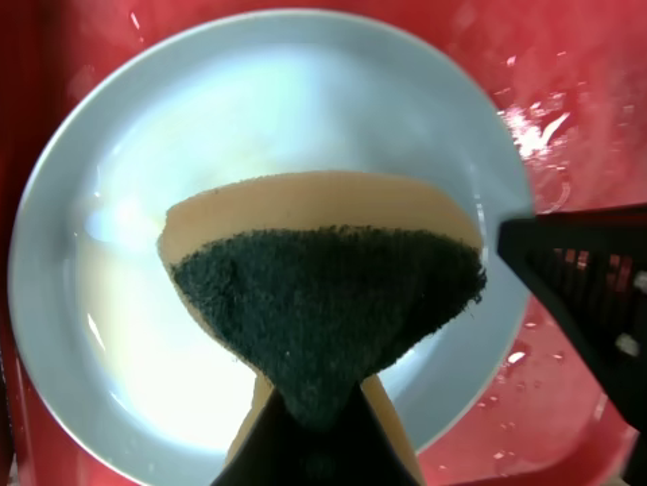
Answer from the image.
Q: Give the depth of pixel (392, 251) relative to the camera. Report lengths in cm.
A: Around 7.4 centimetres.
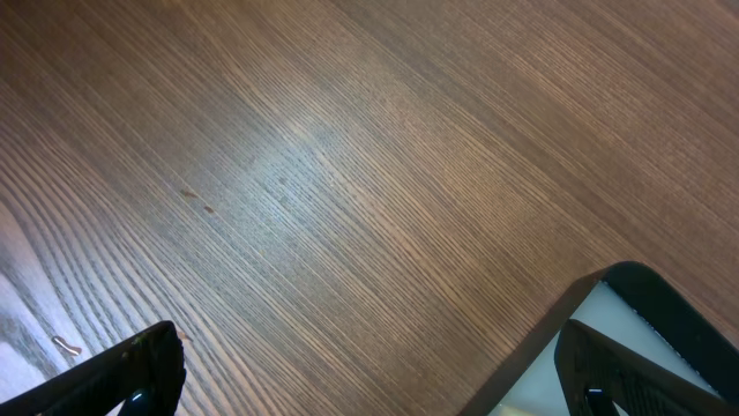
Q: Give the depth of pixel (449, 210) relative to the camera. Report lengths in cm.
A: Around 27.6 centimetres.
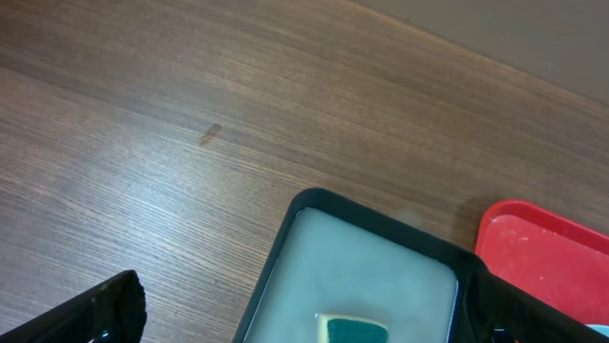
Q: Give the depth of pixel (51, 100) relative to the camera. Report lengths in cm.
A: Around 32.4 centimetres.
